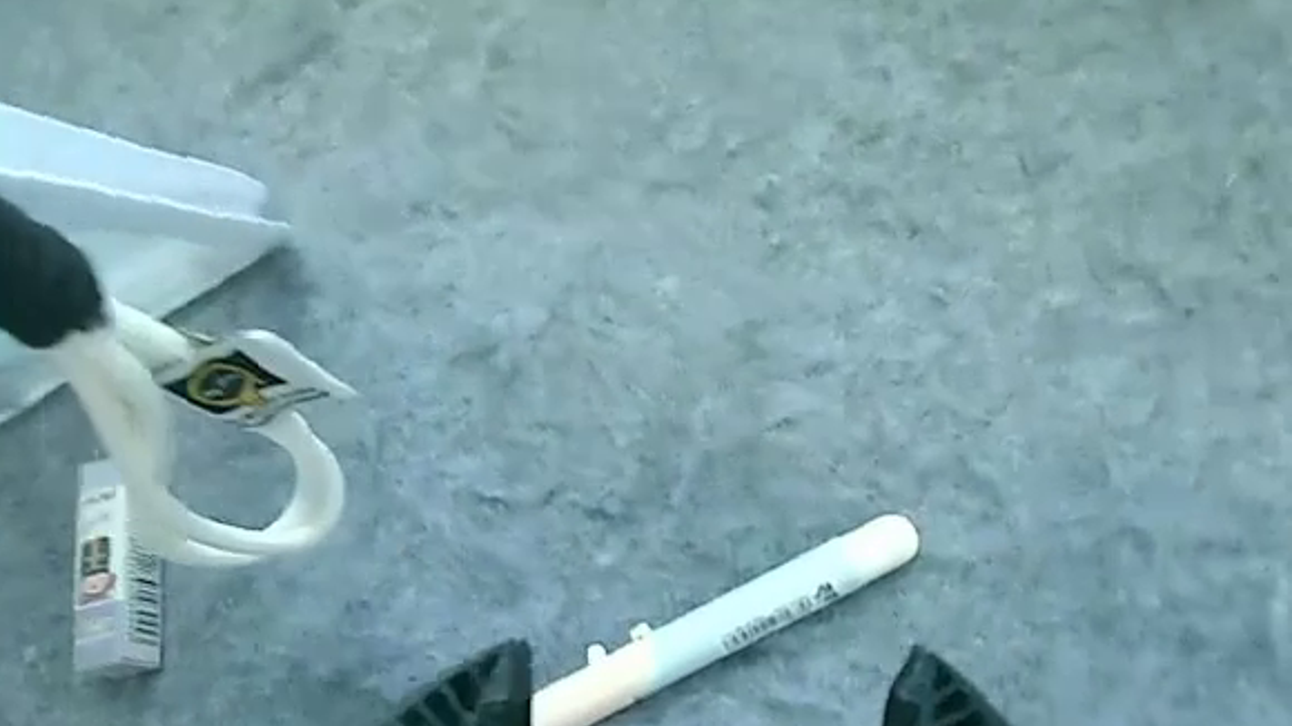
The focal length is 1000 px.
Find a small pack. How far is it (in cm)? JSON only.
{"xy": [112, 562], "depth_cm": 26.7}
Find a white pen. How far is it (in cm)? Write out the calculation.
Location: (727, 629)
Endpoints: (705, 603), (730, 653)
Span in pixels = sqrt((730 - 705)^2 + (653 - 603)^2) = 56 px
True span: about 1.2 cm
Depth = focal length * true span / span in pixels = 1000 * 1.2 / 56 = 21.4 cm
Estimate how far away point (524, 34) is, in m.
0.295
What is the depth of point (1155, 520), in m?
0.202
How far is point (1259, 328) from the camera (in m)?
0.207
